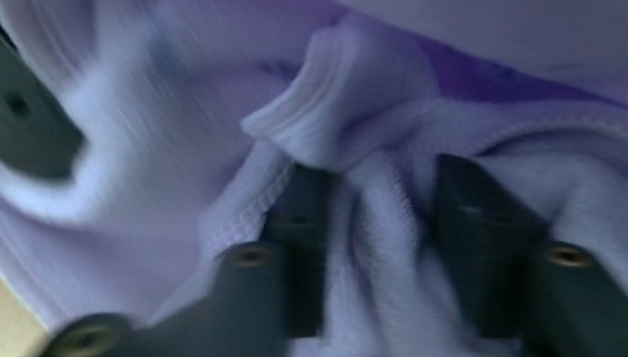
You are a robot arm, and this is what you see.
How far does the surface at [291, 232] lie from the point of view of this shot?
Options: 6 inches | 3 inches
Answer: 3 inches
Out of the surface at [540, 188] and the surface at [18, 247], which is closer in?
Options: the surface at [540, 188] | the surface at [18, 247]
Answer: the surface at [540, 188]
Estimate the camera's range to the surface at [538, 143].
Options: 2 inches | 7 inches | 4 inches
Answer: 4 inches
